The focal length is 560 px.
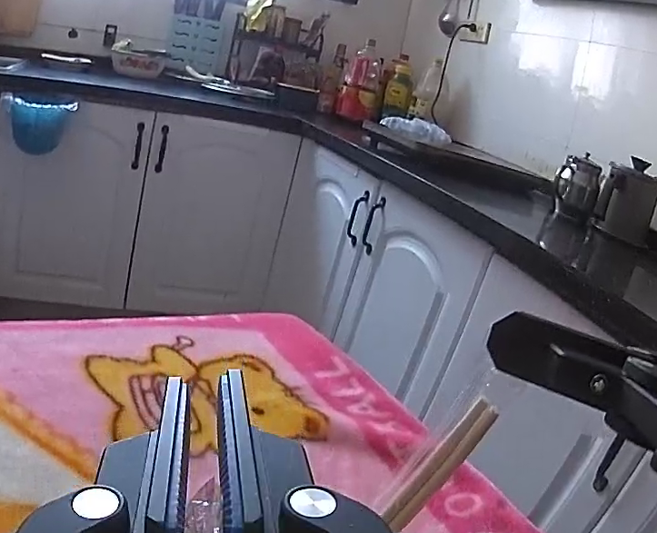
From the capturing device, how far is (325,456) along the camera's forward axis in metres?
0.486

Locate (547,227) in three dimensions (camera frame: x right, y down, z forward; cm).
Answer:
(39.0, -6.6, 93.5)

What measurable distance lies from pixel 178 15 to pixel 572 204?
141.4 cm

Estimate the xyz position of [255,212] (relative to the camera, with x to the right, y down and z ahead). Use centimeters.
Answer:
(-20.4, -15.2, 157.6)

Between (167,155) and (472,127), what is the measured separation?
0.966m

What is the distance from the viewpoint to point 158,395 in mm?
491

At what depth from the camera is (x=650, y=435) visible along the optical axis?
113 mm

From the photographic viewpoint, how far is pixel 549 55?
144.9cm

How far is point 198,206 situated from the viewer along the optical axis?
1504 millimetres

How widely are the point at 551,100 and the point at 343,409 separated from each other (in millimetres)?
1239

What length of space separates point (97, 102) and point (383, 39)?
1.210 meters

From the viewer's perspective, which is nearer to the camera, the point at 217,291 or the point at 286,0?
the point at 217,291

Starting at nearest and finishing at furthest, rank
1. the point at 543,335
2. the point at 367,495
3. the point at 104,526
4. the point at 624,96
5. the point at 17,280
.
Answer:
the point at 104,526, the point at 543,335, the point at 367,495, the point at 624,96, the point at 17,280

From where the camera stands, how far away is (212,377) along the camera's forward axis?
549 millimetres

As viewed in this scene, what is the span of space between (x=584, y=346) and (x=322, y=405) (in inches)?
17.19

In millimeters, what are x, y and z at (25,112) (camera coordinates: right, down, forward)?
(-691, -369, 1136)

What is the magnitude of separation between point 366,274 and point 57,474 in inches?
35.57

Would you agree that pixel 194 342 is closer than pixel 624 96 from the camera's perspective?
Yes

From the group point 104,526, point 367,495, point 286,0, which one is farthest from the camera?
point 286,0

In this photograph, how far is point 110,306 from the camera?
5.021 ft

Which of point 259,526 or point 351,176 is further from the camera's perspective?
point 351,176

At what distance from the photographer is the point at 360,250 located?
123.5 centimetres

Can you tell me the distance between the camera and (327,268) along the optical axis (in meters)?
1.365
